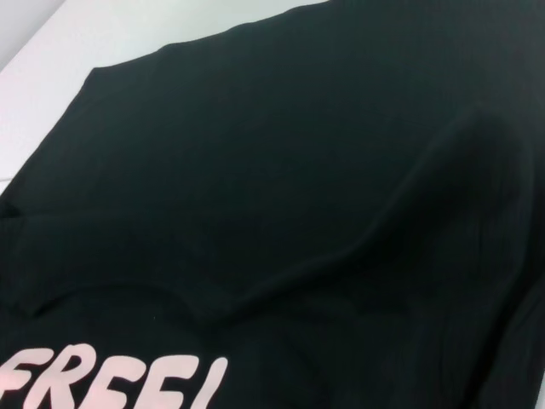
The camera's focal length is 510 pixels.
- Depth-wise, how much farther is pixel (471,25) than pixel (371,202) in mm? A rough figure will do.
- Approx. 74 millimeters
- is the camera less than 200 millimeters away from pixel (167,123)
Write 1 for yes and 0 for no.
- 0
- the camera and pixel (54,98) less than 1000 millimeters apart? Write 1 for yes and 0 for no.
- 1
